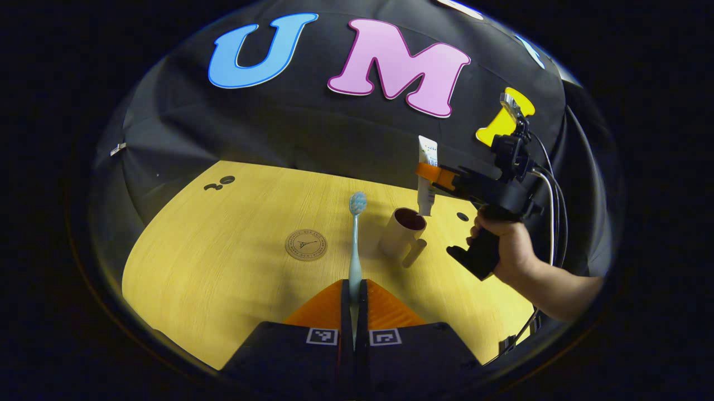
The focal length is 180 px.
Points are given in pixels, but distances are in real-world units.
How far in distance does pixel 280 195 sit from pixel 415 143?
45.9 centimetres

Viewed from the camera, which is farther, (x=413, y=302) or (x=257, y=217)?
(x=257, y=217)

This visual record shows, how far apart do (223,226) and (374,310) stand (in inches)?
15.86

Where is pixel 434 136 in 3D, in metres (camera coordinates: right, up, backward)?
(0.258, 0.255, -0.505)

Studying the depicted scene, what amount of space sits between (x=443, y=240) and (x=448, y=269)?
4.53 inches

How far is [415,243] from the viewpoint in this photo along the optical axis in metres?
0.318

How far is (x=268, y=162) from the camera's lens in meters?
0.575

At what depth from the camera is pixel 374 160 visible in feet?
1.918

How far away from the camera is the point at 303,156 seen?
563mm

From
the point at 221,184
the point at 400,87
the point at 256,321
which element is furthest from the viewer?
the point at 221,184

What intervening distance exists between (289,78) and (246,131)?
0.794ft

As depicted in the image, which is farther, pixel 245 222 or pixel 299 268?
pixel 245 222

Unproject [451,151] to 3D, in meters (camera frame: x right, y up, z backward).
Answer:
(0.335, 0.212, -0.538)

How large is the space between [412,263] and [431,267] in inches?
2.80

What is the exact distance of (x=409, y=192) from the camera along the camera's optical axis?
674 millimetres

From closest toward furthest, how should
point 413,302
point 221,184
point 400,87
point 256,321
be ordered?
point 256,321 < point 413,302 < point 400,87 < point 221,184

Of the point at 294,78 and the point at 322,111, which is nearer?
the point at 294,78

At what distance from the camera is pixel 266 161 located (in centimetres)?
56.8

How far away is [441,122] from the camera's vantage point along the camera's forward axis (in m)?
0.464

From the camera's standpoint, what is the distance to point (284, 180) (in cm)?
55.3

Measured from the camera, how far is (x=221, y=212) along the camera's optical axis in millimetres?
366

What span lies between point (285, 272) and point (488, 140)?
0.771 m

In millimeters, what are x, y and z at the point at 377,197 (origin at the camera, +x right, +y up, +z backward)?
(73, 26, -588)
